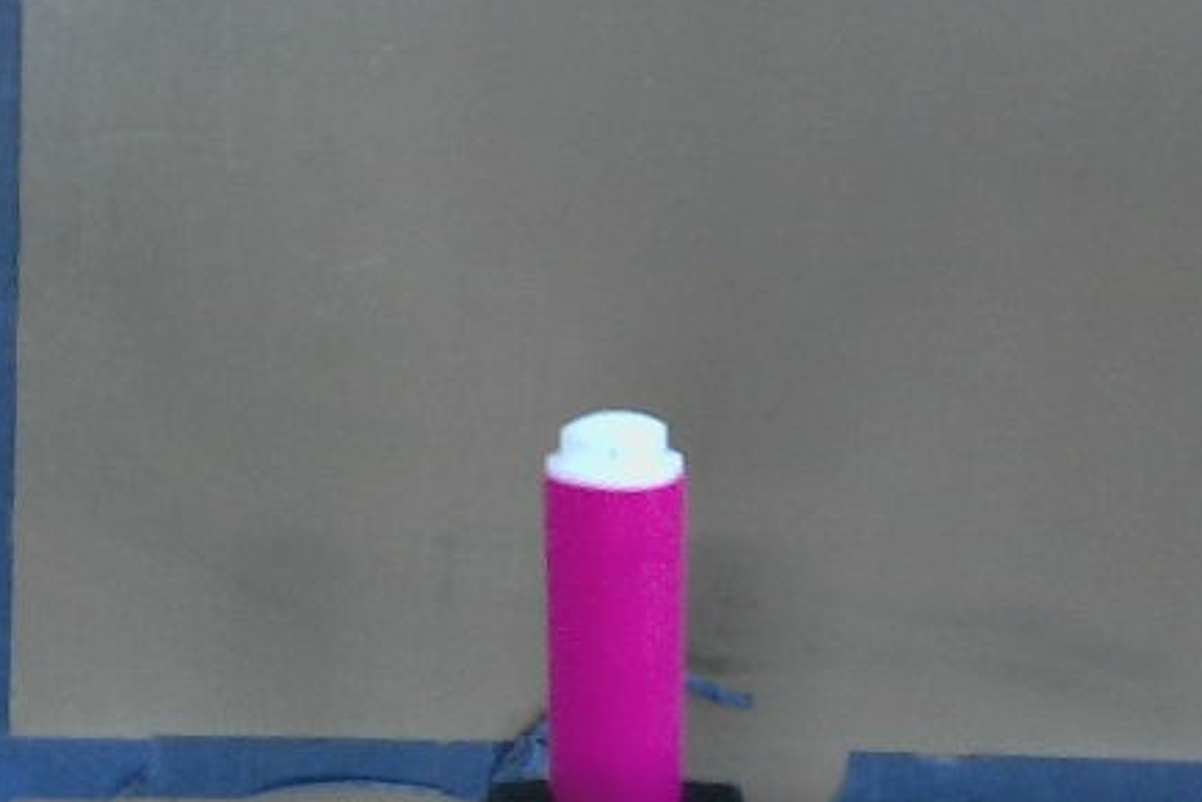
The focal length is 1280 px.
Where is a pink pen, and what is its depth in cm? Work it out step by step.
Pixel: (614, 479)
Edge pixels: (551, 739), (681, 739)
Size in the image = 681 - 551 = 130 px
True size ~ 1.5 cm
Distance = focal length * true size / size in the image = 1280 * 1.5 / 130 = 14.8 cm
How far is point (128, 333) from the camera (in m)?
0.201
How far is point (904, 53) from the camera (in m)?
0.211
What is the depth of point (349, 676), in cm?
21.2
